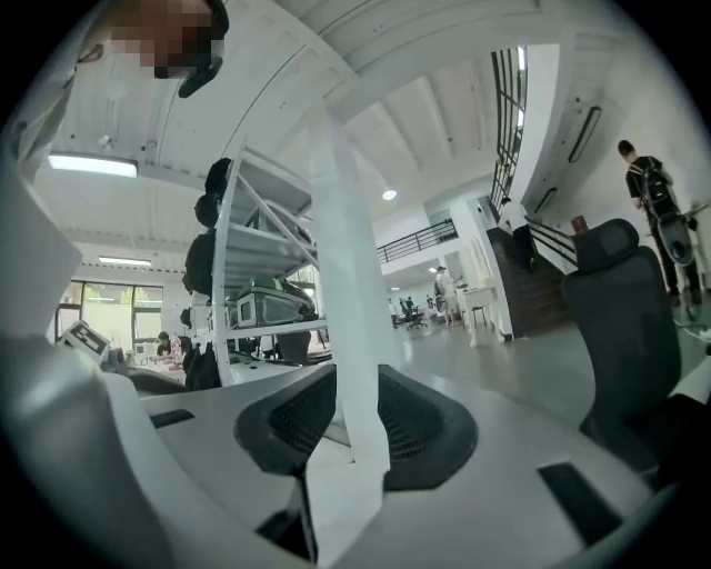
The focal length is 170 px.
As seen in the photo, which lies farther from the camera: point (243, 177) or point (309, 195)?
point (309, 195)

how far away is point (439, 227) from the camera in this shot
[cm] Digits only.
526.7

How far apart, point to point, are point (340, 288) and point (376, 366) (cm)? Digits only.
34.9

Quick one: point (340, 288) or point (279, 145), which is farther out from the camera?
point (279, 145)

